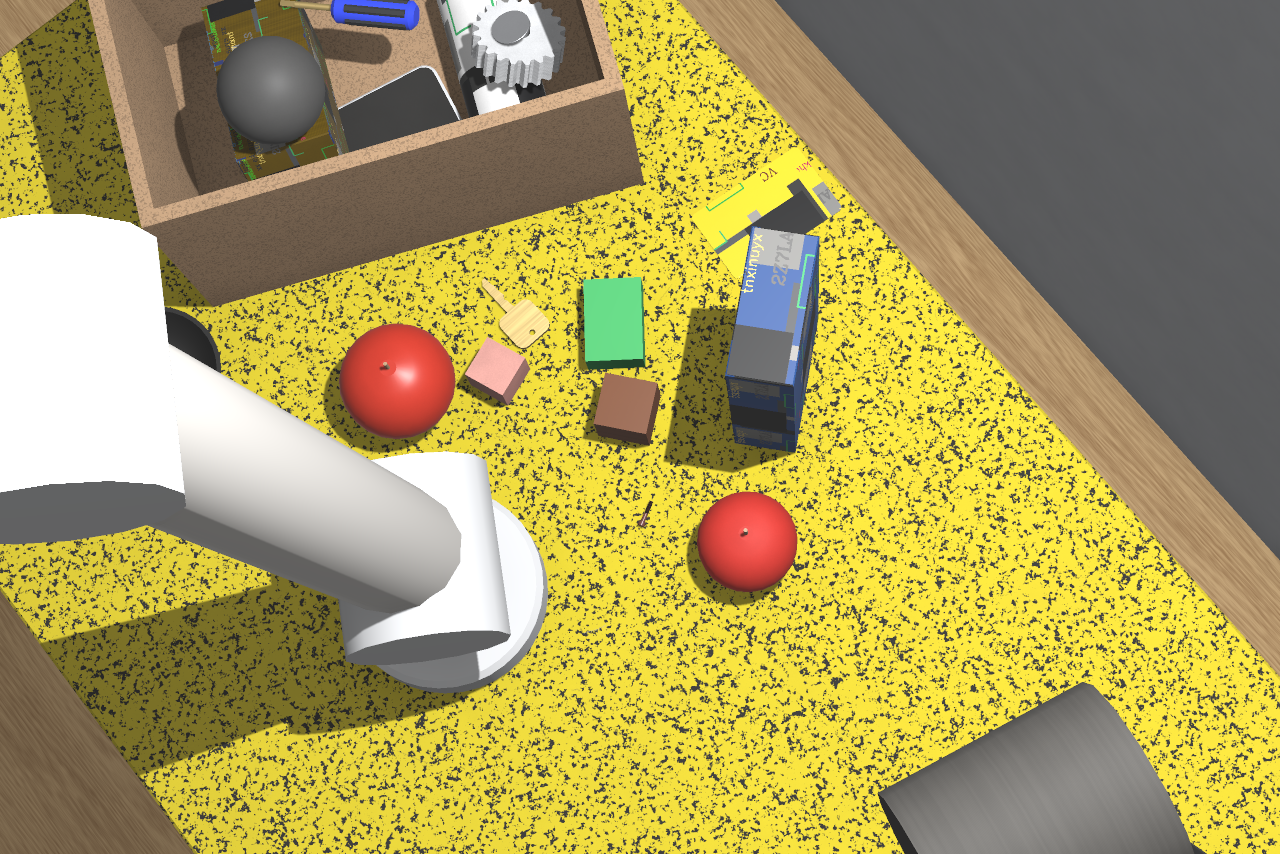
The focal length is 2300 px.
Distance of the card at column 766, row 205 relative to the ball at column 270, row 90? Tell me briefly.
I'd say 0.34 m.

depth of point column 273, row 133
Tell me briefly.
It's roughly 1.41 m from the lens.

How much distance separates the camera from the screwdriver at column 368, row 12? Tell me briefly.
That's 1.48 m.

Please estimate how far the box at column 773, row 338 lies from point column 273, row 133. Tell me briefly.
I'd say 0.34 m.

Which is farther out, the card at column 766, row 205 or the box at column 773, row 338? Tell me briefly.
The card sits farther back.

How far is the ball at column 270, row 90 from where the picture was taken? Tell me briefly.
Somewhere near 1.39 m.

